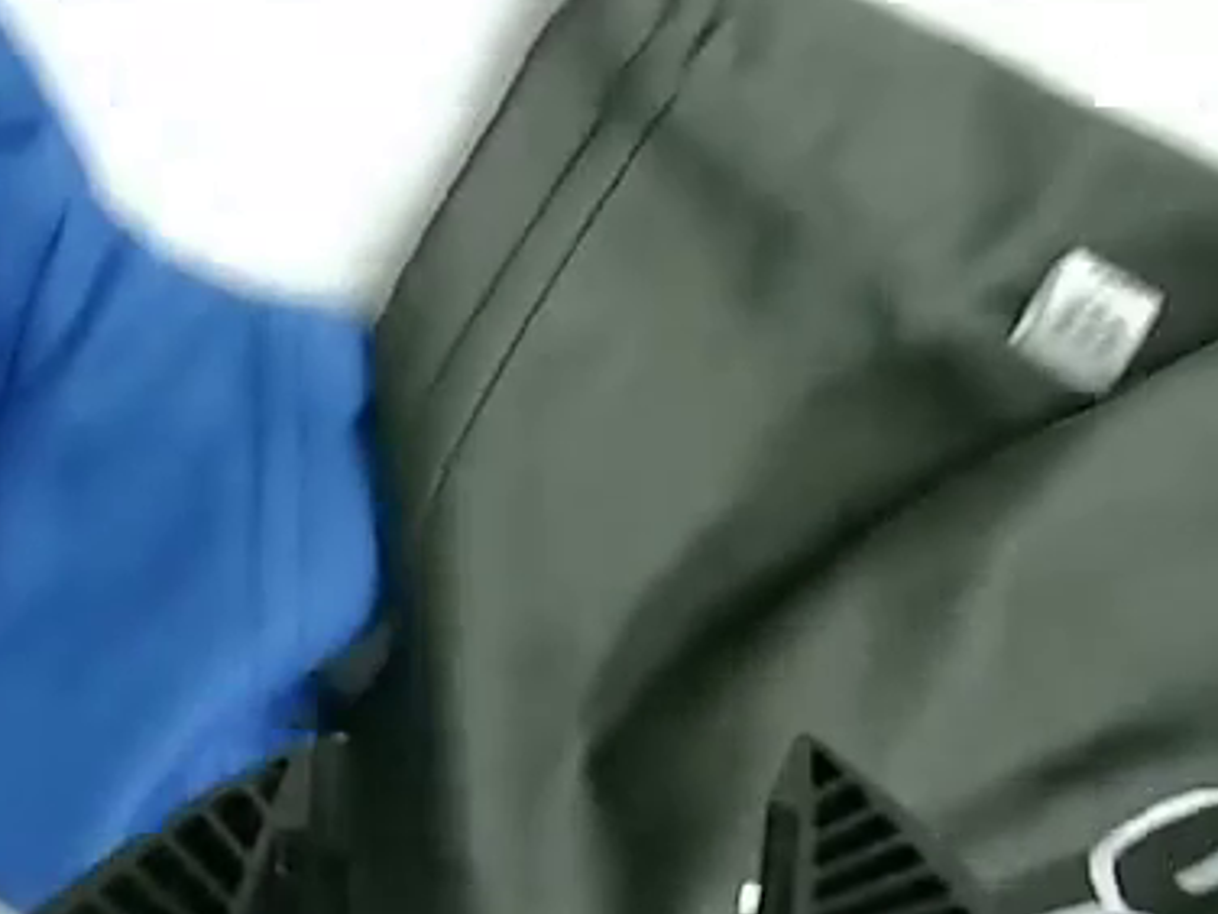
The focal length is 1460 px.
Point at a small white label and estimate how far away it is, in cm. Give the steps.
Location: (1086, 322)
Edges: (1053, 377), (1119, 269)
Size in pixels = sqrt((1119 - 1053)**2 + (377 - 269)**2) = 127 px
Physical size ~ 1.6 cm
Distance = focal length * physical size / size in pixels = 1460 * 1.6 / 127 = 18.4 cm
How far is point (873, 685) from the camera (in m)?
0.185
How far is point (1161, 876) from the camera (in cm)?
19.7
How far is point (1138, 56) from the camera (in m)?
0.190
